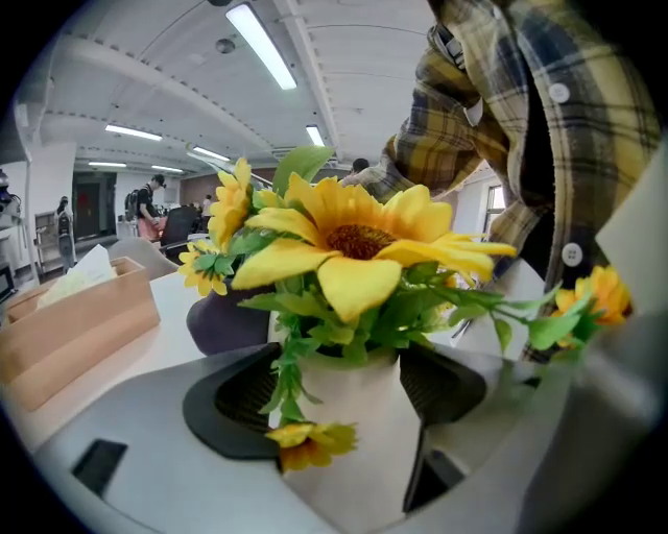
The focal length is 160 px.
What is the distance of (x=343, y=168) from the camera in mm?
4171

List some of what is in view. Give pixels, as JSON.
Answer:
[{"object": "white flower pot", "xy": [370, 412]}, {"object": "cloth", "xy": [225, 324]}]

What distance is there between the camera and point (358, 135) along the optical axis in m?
2.822

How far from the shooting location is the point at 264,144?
3289mm

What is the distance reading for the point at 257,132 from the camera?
2.797 meters

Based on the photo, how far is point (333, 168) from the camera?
421.8 cm

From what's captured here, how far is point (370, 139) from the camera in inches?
114.66

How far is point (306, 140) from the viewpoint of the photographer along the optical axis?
10.621ft
